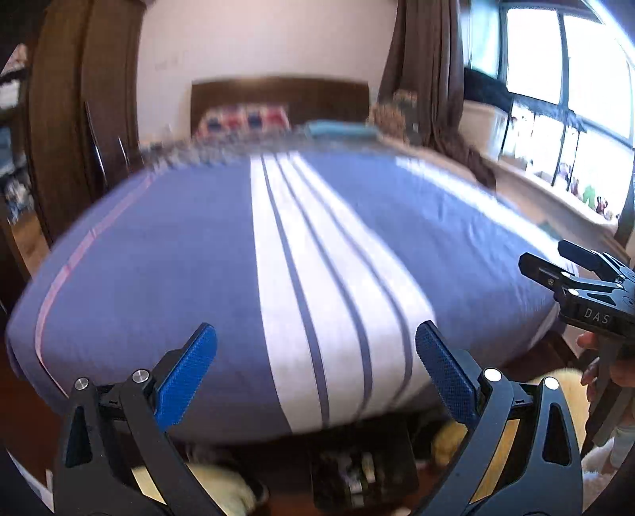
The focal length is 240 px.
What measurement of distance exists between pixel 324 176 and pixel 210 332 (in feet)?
2.179

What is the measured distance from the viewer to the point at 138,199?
0.540 m

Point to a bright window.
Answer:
(576, 72)

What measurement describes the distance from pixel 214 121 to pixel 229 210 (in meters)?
1.257

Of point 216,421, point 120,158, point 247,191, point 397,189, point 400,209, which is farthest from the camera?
point 120,158

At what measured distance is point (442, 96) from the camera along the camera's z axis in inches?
46.33

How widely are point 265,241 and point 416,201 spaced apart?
41.1 cm

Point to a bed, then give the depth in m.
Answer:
(167, 258), 0.330 m

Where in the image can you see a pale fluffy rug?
(564,393)

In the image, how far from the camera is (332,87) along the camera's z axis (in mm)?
1664

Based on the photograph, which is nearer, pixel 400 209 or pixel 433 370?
pixel 433 370

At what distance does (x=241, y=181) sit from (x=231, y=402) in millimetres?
586

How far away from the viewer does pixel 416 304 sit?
0.279 m

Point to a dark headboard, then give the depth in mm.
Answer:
[278,95], 1610 mm

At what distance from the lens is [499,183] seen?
1022 mm

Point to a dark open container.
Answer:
(357, 472)

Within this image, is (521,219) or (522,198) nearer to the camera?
(521,219)

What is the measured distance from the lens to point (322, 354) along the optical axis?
0.763 feet

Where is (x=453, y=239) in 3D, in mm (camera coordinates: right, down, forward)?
(253, -30, 406)

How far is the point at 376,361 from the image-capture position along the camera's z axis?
9.53 inches

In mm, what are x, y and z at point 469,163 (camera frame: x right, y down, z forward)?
(861, -527, 1129)

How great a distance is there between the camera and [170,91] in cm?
138.6
